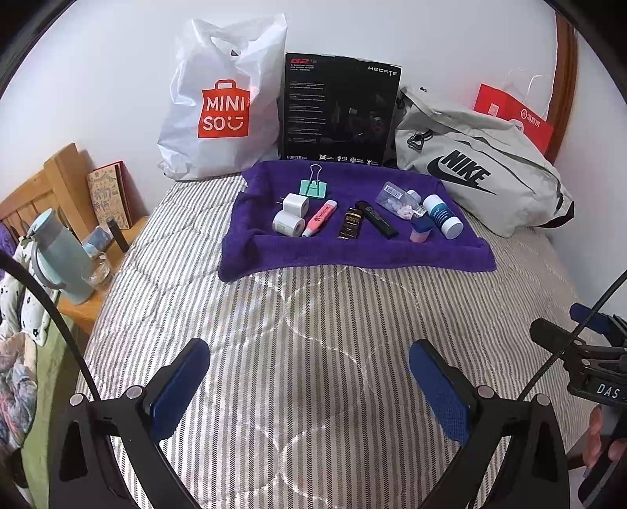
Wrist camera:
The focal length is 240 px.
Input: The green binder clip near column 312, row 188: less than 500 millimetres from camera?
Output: Yes
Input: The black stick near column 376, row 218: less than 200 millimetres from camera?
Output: No
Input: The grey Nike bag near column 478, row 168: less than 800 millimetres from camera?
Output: Yes
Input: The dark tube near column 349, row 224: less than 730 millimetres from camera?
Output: Yes
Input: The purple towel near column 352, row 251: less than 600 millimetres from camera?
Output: Yes
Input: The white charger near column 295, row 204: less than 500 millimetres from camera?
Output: Yes
